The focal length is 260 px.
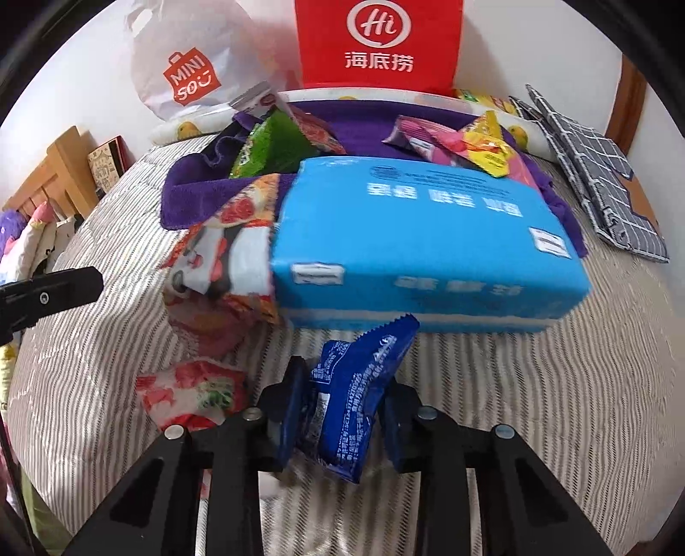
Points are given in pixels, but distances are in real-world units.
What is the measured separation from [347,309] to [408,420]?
2.19 inches

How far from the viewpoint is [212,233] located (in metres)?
0.100

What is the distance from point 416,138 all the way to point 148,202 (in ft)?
0.947

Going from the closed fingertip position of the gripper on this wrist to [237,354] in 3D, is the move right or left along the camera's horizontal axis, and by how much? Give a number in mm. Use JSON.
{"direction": "left", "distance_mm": 55}

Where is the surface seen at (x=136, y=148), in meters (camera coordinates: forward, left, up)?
(0.483, 0.563, 0.417)

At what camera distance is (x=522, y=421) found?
104 mm

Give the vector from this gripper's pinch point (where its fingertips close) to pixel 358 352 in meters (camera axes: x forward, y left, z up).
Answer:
(-0.028, -0.007, 0.015)

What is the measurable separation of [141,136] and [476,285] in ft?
2.649

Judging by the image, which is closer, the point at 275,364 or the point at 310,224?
the point at 310,224

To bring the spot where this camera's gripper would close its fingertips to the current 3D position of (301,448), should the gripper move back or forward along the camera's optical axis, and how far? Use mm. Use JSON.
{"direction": "back", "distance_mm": 37}

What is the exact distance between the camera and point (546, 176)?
16.7 cm

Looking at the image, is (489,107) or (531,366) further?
(489,107)

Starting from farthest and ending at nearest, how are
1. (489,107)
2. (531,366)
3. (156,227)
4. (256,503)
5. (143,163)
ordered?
(143,163) → (489,107) → (156,227) → (531,366) → (256,503)

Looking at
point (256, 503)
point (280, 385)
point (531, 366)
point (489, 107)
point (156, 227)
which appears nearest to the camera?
point (256, 503)

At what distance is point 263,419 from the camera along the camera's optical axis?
7.7 cm

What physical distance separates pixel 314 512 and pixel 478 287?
0.122 m

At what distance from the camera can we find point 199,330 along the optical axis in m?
0.117

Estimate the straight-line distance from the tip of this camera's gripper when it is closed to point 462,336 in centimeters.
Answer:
7.0

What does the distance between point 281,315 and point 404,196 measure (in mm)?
80

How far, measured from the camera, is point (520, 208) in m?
0.106

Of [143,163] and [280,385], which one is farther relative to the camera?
[143,163]

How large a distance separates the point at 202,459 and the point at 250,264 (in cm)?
7.1

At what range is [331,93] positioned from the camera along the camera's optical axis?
0.268 meters

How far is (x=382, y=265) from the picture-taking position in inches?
3.65

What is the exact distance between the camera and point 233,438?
68 mm

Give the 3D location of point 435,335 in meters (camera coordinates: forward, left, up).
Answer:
(0.137, -0.054, -0.021)

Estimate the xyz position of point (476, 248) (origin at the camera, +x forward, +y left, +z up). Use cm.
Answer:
(9.4, -5.5, 2.0)
